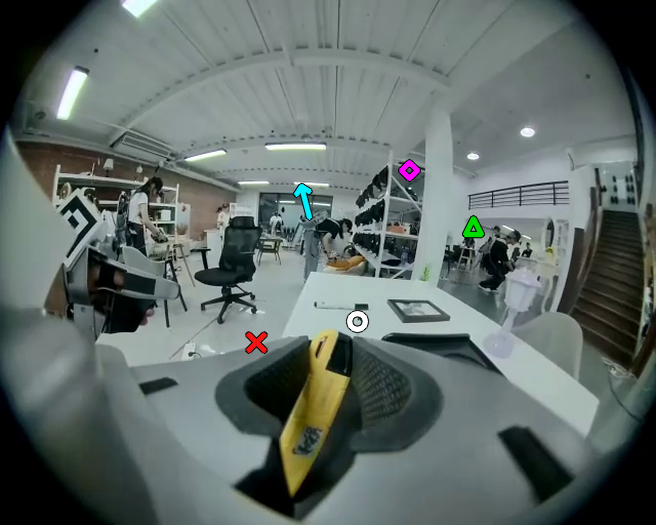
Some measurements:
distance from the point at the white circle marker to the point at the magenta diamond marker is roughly 2.14 m
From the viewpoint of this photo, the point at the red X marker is 1.22 m away.
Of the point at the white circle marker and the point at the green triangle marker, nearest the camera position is the point at the white circle marker.
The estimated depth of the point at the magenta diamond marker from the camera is 1.72 m.
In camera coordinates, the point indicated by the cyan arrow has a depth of 5.12 m.
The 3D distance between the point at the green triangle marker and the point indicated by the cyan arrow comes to 7.11 m.
